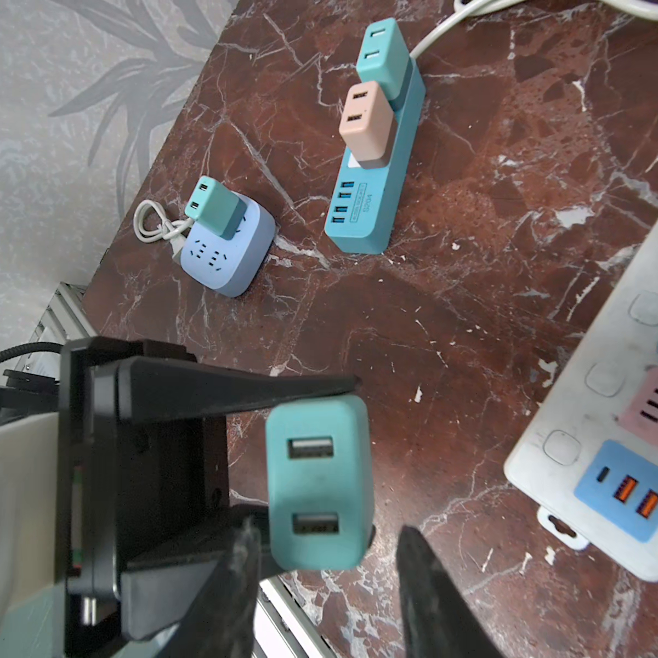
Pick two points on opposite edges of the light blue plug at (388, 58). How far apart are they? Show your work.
Actual size ≈ 4.1 cm
Edges: (360, 50), (408, 64)
Apparent size = √((408 − 360)² + (64 − 50)²) = 50 px
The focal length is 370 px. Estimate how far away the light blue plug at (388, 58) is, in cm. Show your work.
Distance from the camera = focal length × actual size / apparent size = 370 × 4.1 / 50 = 30.3 cm
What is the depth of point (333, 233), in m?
0.321
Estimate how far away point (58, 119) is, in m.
0.536
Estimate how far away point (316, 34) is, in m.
0.444
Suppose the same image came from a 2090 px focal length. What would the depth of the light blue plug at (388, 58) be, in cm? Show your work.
Distance from the camera = focal length × actual size / apparent size = 2090 × 4.1 / 50 = 171.4 cm
